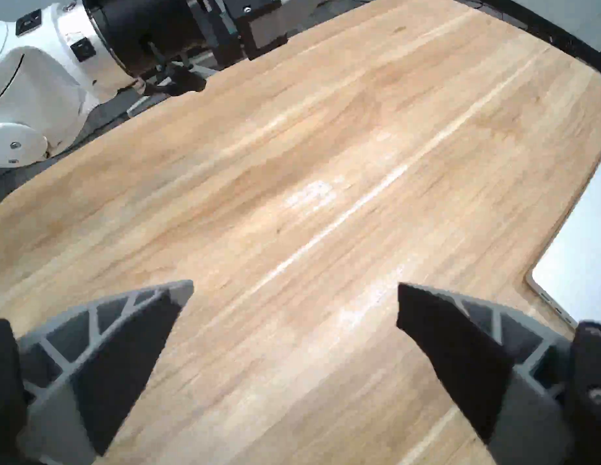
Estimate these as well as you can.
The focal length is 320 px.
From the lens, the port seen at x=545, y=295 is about 29.0 centimetres away.
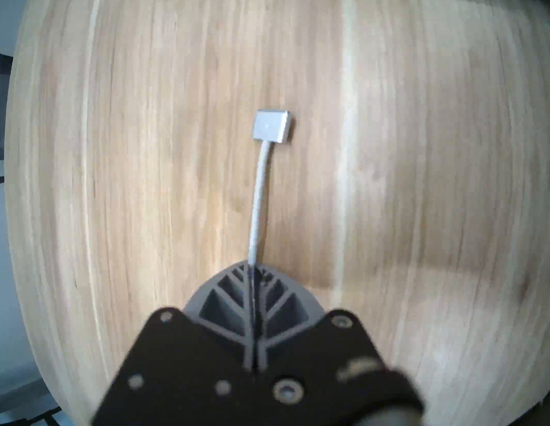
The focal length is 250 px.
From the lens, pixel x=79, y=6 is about 16.9 centimetres away.
